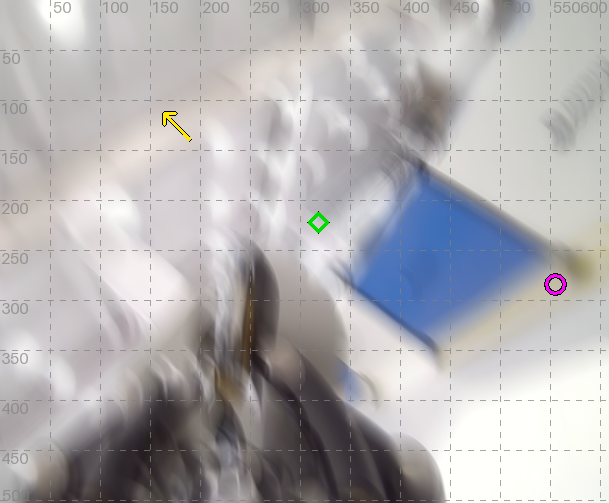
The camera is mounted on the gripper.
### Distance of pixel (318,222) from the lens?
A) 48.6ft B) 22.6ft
B

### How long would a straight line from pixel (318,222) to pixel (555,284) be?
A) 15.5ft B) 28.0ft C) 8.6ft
A

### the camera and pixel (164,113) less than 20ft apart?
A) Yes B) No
A

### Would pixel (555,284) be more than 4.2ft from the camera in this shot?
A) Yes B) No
A

